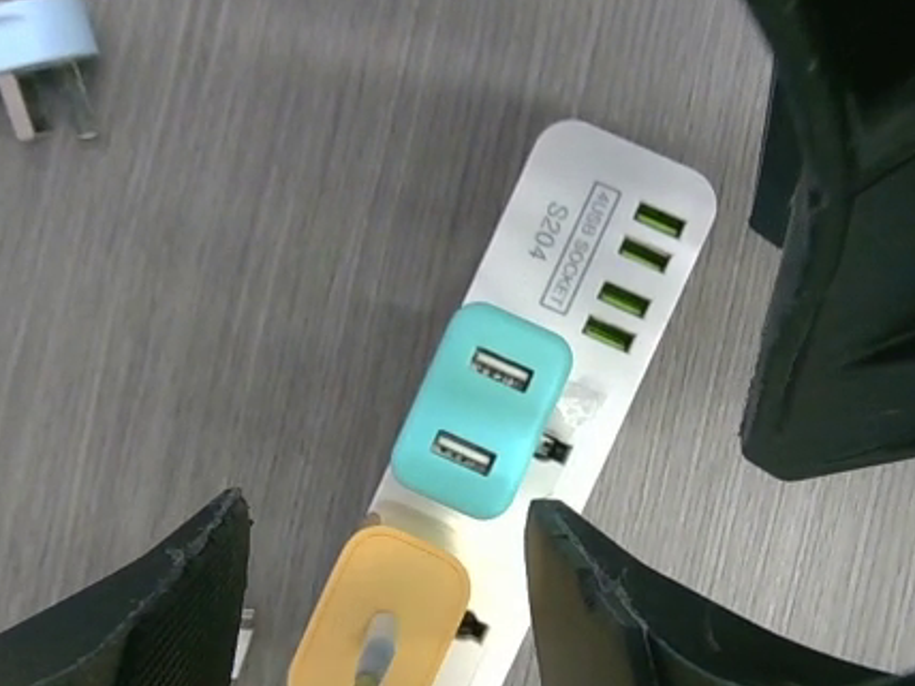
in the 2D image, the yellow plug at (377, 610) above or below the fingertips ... below
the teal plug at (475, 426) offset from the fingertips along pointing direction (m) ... 0.02
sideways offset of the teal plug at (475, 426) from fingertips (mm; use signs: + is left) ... -16
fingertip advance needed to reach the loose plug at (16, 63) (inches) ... 5
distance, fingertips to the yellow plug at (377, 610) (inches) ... 1
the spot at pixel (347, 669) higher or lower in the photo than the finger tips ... lower
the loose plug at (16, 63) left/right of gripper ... left
